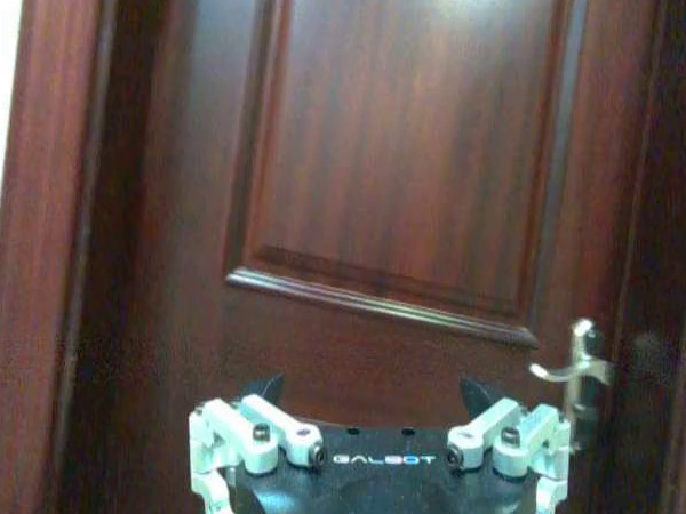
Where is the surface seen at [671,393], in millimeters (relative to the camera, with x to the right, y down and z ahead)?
(404, 126, 436)

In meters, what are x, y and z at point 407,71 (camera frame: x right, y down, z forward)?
(0.090, -0.192, 0.506)

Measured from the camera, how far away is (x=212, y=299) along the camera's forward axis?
19.38 inches

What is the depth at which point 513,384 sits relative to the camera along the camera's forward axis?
20.32 inches

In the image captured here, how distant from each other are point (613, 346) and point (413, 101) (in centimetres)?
39.5

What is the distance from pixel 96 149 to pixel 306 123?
0.789 ft

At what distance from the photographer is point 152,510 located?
0.492 m

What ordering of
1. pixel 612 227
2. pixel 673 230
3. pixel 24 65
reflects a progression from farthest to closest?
pixel 612 227
pixel 673 230
pixel 24 65

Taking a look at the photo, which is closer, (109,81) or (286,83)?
(109,81)

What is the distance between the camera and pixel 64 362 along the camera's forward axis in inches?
15.31

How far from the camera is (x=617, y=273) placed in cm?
52.3

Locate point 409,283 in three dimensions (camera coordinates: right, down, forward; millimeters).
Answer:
(93, 28, 508)

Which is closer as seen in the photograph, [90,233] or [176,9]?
[90,233]

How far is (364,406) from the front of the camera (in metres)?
0.506

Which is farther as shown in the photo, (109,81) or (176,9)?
(176,9)

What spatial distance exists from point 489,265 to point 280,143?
317 millimetres

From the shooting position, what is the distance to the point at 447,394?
0.511m

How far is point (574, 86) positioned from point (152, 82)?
1.891ft

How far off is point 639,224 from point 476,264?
0.238m

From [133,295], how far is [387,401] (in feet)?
1.152

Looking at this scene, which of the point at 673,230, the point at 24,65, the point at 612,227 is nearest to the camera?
the point at 24,65

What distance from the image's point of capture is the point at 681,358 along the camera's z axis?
0.430m

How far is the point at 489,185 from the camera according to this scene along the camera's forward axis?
513 millimetres
